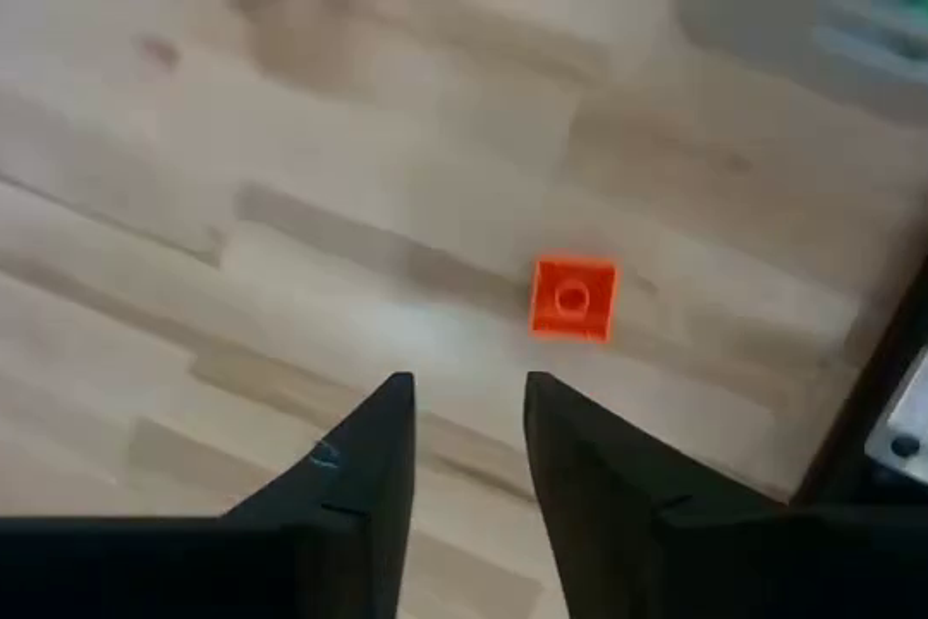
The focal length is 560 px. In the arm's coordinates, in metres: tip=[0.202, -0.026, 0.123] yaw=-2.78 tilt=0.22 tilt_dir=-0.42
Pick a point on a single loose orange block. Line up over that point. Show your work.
Single loose orange block: pixel (573, 296)
Going straight down, the gripper lands at: (503, 283)
Gap right in the picture ≈ 0.028 m
Gap up in the picture ≈ -0.001 m
Picture right, in the arm's axes = (cos(yaw), sin(yaw)) = (cos(-2.78), sin(-2.78)) = (-0.935, -0.354)
Picture up, in the arm's axes = (-sin(yaw), cos(yaw)) = (0.354, -0.935)
Move = gap right · picture right + gap up · picture up = 0.028 · (-0.935, -0.354) + (-0.001) · (0.354, -0.935) = (-0.027, -0.009) m
Goal = tip + move = (0.202, -0.026) + (-0.027, -0.009) = (0.175, -0.035) m
Length of the move = √((-0.027)² + (-0.009)²) = 0.028 m
Already lined up (within 0.02 m)? 0.028 ≥ 0.02, so no
